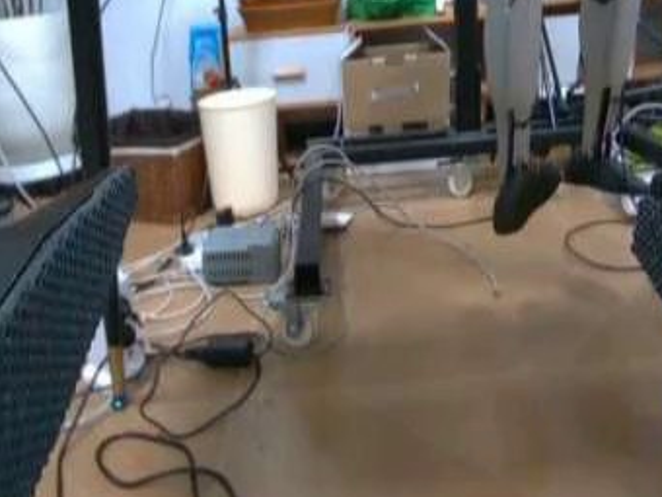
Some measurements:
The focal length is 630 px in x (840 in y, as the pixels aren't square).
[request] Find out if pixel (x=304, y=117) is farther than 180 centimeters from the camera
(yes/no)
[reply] Yes
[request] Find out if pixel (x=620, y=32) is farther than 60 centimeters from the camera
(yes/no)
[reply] Yes
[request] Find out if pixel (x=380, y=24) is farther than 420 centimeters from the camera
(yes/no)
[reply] No
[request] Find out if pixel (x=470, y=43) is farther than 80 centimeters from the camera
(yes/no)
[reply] Yes
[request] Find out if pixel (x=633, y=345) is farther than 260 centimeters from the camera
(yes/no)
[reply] No
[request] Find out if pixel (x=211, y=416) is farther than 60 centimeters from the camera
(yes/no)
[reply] Yes
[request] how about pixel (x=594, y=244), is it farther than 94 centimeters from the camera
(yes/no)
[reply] Yes
